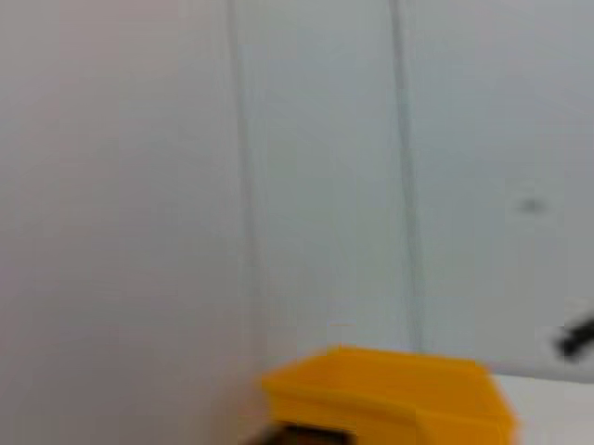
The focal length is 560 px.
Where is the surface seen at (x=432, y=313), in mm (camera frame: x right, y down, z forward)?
(236, 148, 947)

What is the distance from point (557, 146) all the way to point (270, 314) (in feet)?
1.594

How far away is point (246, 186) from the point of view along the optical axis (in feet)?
2.091

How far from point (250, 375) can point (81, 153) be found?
306 millimetres

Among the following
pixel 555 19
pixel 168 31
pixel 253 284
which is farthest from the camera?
pixel 555 19

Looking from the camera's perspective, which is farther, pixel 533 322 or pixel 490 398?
pixel 533 322

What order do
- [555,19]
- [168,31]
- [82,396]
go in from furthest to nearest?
[555,19]
[168,31]
[82,396]

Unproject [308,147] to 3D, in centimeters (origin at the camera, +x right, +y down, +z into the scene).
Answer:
(2.3, -10.0, 73.1)

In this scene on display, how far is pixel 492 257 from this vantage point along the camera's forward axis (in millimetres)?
884

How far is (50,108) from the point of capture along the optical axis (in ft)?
1.512

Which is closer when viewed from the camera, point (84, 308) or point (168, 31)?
point (84, 308)

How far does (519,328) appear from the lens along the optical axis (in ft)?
2.865

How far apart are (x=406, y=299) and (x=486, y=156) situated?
0.856 feet

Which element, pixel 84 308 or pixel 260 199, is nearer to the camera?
pixel 84 308

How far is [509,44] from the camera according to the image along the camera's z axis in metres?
0.836

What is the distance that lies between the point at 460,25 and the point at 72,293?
2.272 feet

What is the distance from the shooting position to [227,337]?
1.996 feet

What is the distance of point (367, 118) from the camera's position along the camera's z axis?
2.777ft

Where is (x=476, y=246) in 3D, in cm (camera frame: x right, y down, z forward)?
(29.3, 3.3, 89.6)

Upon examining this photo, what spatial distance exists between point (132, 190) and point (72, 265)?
88mm

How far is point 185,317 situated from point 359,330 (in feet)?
1.086

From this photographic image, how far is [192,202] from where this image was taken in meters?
0.575

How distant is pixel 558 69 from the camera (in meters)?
0.805
